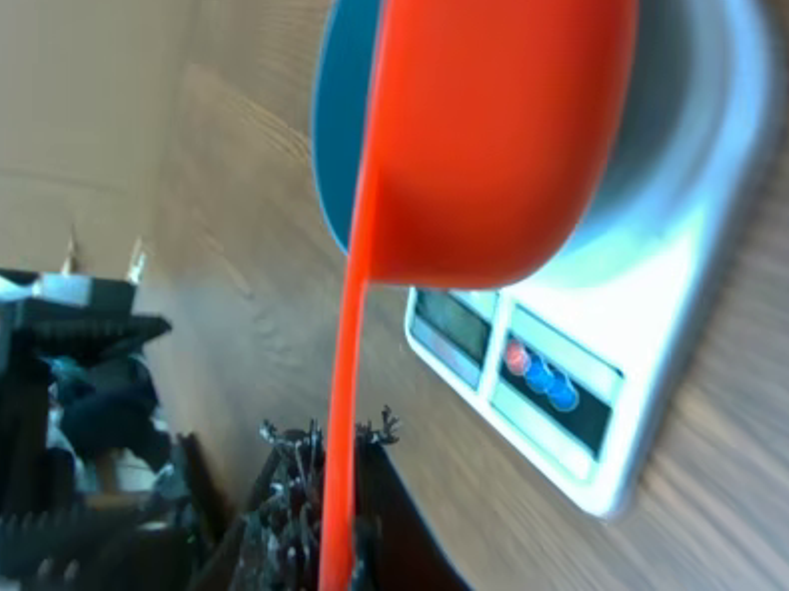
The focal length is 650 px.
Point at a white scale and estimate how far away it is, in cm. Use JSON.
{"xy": [558, 350], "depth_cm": 26.8}
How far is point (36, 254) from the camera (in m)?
1.008
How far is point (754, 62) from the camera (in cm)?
21.1
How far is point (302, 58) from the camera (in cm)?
58.9
